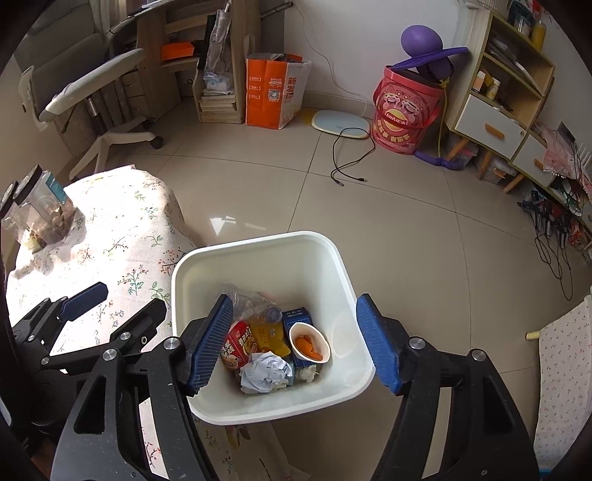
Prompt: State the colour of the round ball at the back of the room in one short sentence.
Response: The ball is purple.

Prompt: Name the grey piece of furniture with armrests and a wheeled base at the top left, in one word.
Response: Chair

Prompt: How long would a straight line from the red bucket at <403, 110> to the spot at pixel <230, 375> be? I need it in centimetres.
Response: about 100.6 cm

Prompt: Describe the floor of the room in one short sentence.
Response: The floor is covered with large, shiny beige tiles.

